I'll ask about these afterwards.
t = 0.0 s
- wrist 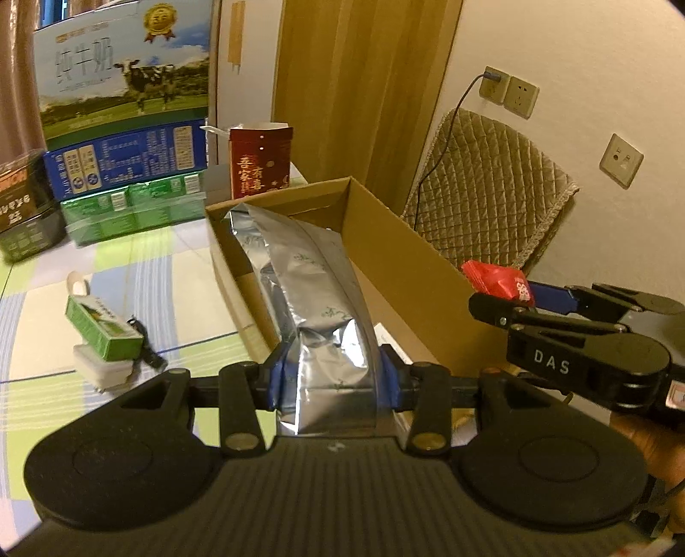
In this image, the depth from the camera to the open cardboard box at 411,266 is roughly 390 millimetres.
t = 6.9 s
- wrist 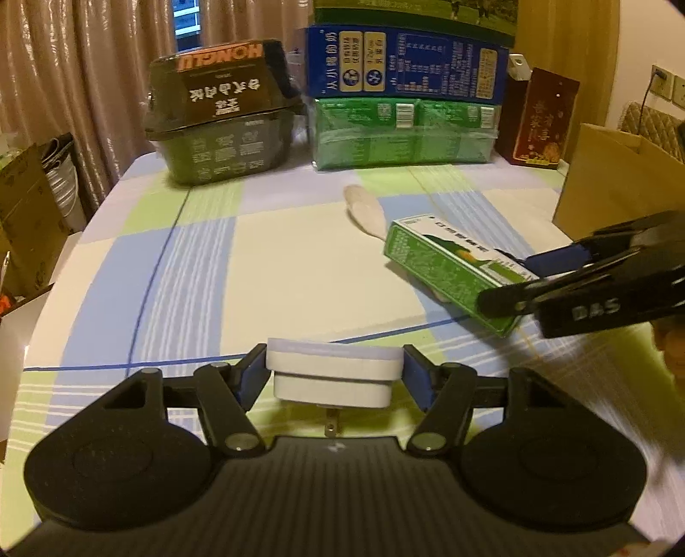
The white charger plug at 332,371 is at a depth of 123 millimetres.
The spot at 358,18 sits 274 millimetres from the camera.
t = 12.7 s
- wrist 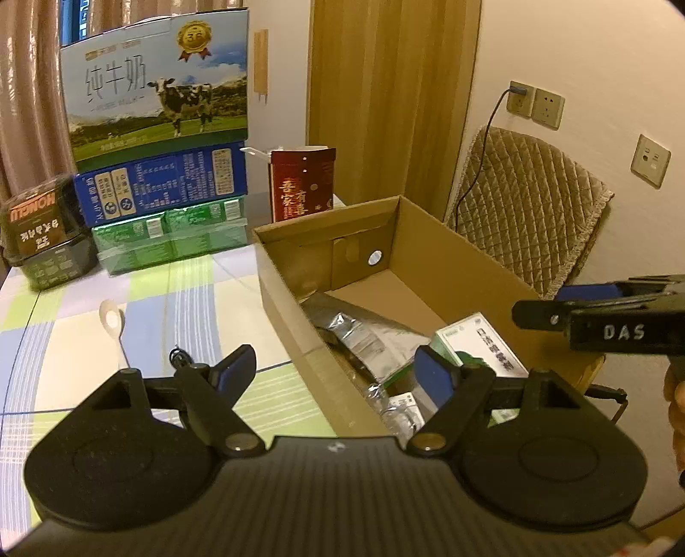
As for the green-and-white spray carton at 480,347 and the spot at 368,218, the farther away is the spot at 368,218.
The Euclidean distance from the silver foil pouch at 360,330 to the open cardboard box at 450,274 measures 151 millimetres.
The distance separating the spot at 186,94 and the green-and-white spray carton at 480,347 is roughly 457 millimetres.
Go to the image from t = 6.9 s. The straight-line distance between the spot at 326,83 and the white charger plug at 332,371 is 326 millimetres.
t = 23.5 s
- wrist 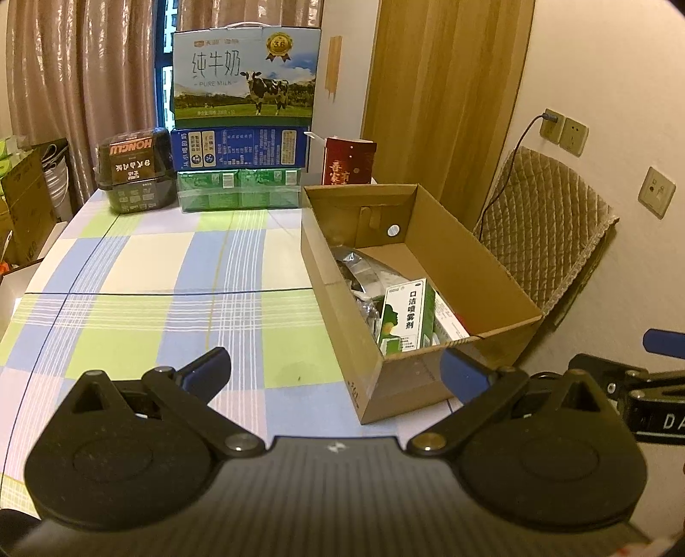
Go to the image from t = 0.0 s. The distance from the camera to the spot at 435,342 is 390 millimetres.
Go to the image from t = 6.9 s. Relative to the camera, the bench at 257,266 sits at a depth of 262 millimetres.
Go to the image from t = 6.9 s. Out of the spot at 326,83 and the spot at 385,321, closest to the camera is the spot at 385,321.
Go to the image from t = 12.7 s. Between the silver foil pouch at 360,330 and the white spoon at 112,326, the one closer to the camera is the silver foil pouch.
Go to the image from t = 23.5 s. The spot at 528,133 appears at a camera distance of 789 millimetres.
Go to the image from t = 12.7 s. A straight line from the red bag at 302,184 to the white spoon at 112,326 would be 361 millimetres long.
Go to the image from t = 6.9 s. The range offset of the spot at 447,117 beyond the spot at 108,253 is 91 millimetres.
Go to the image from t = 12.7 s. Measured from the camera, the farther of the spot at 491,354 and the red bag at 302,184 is the red bag at 302,184.
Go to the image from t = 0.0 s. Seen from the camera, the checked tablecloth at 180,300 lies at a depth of 407 millimetres.
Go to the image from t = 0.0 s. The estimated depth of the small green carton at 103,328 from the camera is 288 millimetres.
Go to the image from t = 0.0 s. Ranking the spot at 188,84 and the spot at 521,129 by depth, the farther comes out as the spot at 521,129.
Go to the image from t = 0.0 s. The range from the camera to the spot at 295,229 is 147 millimetres.
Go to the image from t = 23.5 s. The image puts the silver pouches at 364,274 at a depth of 435 millimetres.
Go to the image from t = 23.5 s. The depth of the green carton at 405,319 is 348 millimetres.
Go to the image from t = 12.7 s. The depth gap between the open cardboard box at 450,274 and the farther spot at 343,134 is 317 millimetres.
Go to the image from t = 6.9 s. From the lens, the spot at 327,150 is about 370 millimetres away.
